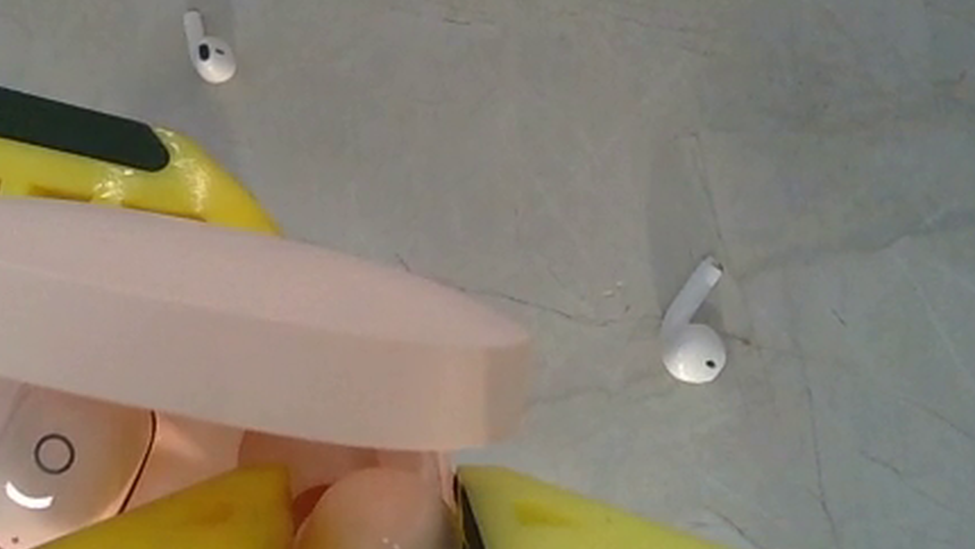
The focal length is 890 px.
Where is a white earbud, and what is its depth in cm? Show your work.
Location: (694, 355)
Edges: (690, 278), (693, 382)
Span in pixels = √((693 − 690)² + (382 − 278)²) = 104 px
Actual span ≈ 2.8 cm
Distance = focal length × actual span ÷ span in pixels = 890 × 2.8 ÷ 104 = 24.0 cm
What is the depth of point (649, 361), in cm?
24.3
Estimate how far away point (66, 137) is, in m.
0.106
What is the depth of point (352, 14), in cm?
29.8
